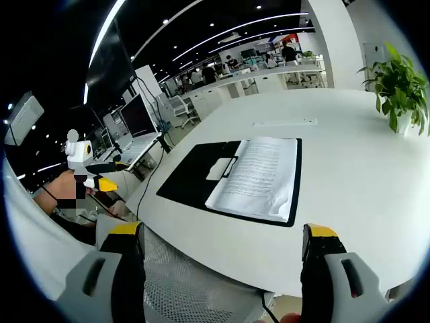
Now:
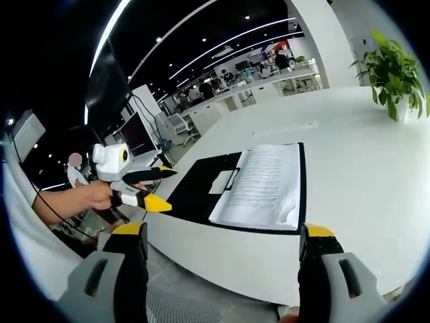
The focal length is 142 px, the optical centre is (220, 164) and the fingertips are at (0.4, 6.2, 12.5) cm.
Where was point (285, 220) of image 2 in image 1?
[277, 211]
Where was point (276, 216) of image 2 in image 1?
[269, 207]
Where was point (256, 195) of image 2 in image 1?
[252, 185]
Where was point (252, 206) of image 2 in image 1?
[248, 195]
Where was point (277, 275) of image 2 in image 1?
[267, 263]
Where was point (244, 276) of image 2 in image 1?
[235, 261]
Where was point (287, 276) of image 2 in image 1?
[277, 264]
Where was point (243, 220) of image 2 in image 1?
[238, 208]
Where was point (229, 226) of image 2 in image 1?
[224, 212]
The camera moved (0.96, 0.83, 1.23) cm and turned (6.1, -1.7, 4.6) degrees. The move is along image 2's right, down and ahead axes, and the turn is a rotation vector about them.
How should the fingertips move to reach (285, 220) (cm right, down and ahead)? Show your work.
In image 1: (277, 211)
Lens distortion: too large to triangulate
Depth ~ 24.2 cm
Right of the camera ~ 12.7 cm
Down from the camera ~ 10.9 cm
Offset = (right, down, depth) - fingertips = (12.7, 10.9, 24.2) - (0.4, 6.2, 12.5) = (12.3, 4.7, 11.7) cm
If I closed now, would that point be between the fingertips? no
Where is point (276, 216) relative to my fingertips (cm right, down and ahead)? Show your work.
In image 1: (269, 207)
Lens distortion: small
With the camera's turn undone = (269, 207) rotated by (-6.1, 1.7, -4.6) degrees = (280, 220)
Disparity in x = 280 - 276 = 4 px, too small to triangulate
Depth ~ 26.2 cm
Right of the camera ~ 11.4 cm
Down from the camera ~ 10.6 cm
Offset = (right, down, depth) - fingertips = (11.4, 10.6, 26.2) - (0.4, 6.2, 12.5) = (11.0, 4.4, 13.7) cm
If I closed now, would that point be between the fingertips? no
